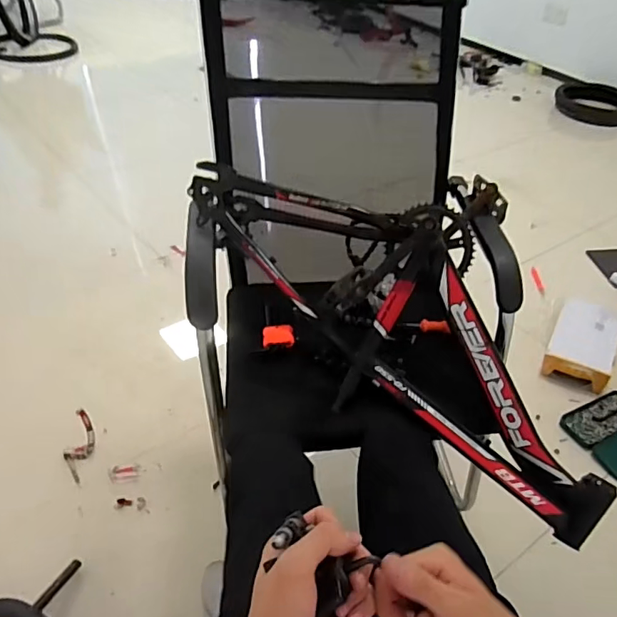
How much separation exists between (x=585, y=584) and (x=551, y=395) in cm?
59.7

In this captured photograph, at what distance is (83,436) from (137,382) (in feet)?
0.676

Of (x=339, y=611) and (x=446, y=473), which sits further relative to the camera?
(x=446, y=473)

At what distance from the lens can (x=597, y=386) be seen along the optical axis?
1.451m

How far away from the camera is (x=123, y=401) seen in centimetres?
145.9

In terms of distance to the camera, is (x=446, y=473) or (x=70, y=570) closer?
(x=70, y=570)

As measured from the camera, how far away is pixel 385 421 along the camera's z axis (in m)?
0.806

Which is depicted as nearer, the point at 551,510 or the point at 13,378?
the point at 551,510

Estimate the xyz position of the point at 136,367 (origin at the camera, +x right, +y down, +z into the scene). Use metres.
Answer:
(-0.475, 0.191, 1.547)

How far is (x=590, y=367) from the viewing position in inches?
57.70

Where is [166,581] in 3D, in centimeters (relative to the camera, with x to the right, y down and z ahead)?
(-29.9, 58.8, 105.3)

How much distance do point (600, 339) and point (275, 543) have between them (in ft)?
5.077

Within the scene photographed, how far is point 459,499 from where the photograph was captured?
1.146 meters

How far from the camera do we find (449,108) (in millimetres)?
1034

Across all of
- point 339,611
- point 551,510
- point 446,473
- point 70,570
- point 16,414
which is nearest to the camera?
point 339,611

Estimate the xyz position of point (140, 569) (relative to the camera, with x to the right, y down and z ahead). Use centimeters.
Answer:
(-36.1, 57.4, 108.4)

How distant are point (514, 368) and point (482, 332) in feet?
2.972

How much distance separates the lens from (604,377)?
144.2 centimetres

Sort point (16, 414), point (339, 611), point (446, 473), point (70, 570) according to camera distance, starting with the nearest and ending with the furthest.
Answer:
point (339, 611) < point (70, 570) < point (446, 473) < point (16, 414)

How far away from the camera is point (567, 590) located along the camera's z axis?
38.06 inches

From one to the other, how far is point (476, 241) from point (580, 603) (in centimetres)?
78.8

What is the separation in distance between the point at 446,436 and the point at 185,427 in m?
0.802

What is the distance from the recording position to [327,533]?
322 millimetres
